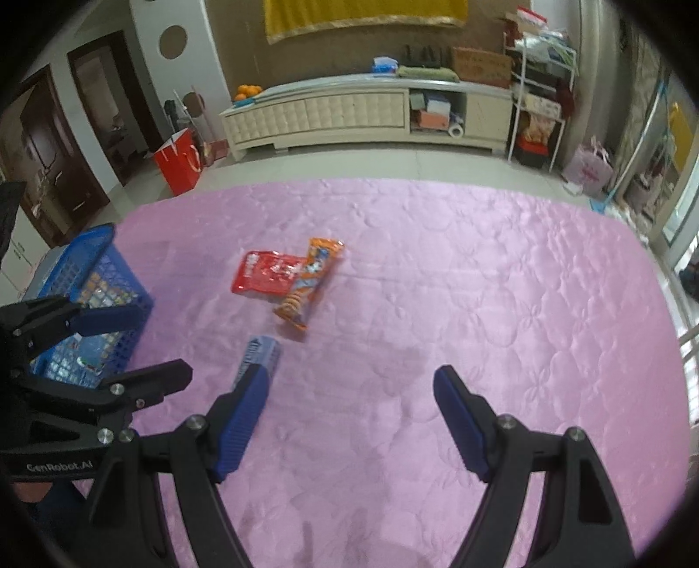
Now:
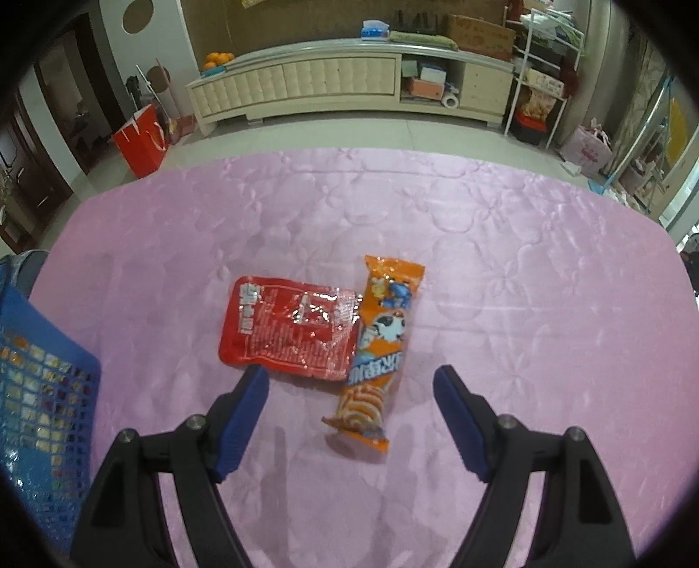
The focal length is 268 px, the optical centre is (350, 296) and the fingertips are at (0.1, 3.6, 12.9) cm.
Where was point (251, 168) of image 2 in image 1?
[279, 192]
